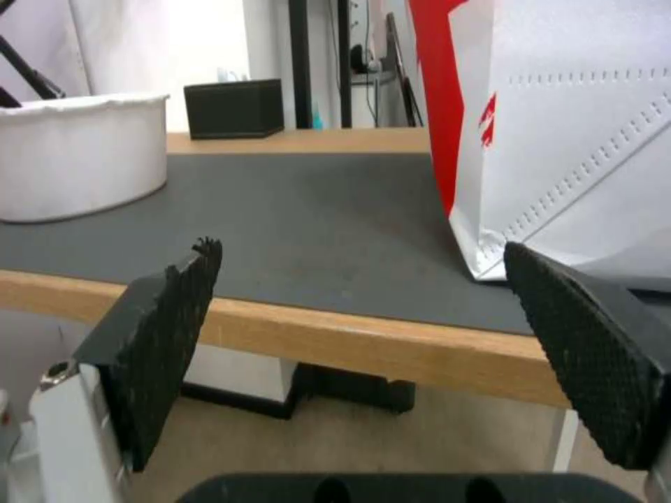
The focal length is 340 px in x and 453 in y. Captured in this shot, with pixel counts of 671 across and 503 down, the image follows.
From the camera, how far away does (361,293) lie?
25.2cm

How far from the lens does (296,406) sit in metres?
1.23

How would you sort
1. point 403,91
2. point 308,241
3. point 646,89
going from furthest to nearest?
1. point 403,91
2. point 308,241
3. point 646,89

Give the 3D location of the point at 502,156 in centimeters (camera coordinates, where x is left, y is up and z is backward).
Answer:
(-10.5, 4.6, -21.6)

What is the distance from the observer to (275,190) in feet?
1.50

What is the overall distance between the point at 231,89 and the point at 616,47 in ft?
2.43

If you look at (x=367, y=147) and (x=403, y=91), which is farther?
(x=403, y=91)

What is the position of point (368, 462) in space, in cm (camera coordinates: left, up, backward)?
(-9.4, -49.0, -104.4)

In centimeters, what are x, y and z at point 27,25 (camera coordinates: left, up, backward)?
(88.2, 48.1, -95.3)

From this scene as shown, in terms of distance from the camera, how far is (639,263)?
0.689ft

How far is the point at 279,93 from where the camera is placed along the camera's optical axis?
86.9cm

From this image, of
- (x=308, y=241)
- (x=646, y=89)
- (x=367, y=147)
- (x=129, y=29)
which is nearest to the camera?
(x=646, y=89)

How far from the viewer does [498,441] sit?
3.546 ft

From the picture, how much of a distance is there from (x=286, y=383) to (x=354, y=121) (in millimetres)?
1220

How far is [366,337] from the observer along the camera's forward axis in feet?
0.73

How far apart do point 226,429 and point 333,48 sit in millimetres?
1240

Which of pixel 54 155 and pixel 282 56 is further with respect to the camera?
pixel 282 56

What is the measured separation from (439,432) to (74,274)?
3.543 ft

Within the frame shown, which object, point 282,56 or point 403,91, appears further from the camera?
point 403,91

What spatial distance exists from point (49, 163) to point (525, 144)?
0.46 m

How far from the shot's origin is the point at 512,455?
3.415 feet

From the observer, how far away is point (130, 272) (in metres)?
0.30

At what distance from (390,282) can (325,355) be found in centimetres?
6.5
